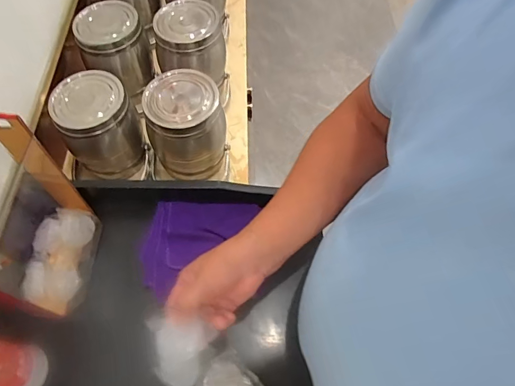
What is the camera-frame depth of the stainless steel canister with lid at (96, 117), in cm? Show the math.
Opposite edges: (72, 74), (126, 176)
Real size parallel to the image plane ≈ 21.5 cm
Apparent size = √((126 - 72)² + (176 - 74)²) = 115 px
Focal length ≈ 380 px
Depth = focal length × real size / apparent size = 380 × 21.5 / 115 = 71.0 cm
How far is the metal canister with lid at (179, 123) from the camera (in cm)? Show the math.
Opposite edges: (185, 69), (185, 178)
Real size parallel to the image plane ≈ 20.2 cm
Apparent size = 178 - 69 = 109 px
Depth = focal length × real size / apparent size = 380 × 20.2 / 109 = 70.4 cm
